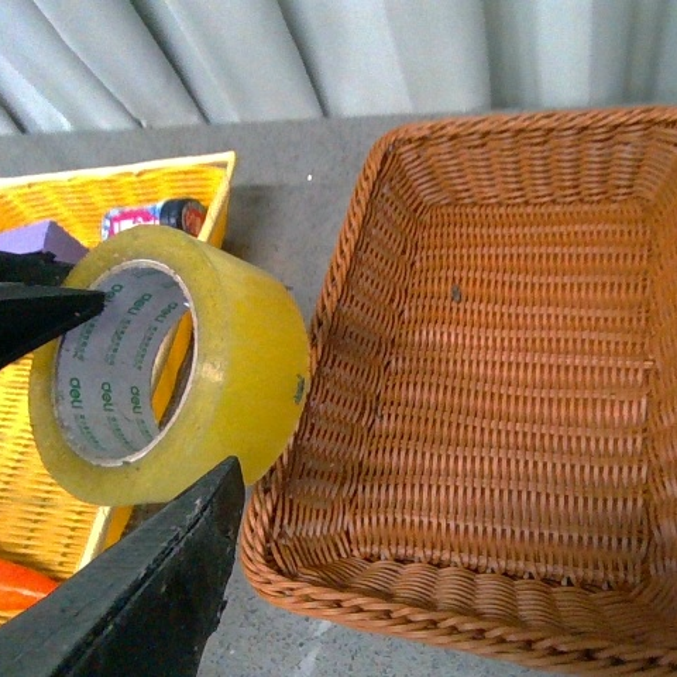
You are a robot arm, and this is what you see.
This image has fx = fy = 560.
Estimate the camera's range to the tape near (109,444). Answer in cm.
Roughly 23.2 cm from the viewpoint.

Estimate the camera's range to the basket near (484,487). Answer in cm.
Roughly 32.9 cm from the viewpoint.

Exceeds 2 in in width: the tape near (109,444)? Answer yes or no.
yes

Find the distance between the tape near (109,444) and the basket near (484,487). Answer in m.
I'd say 0.198 m.

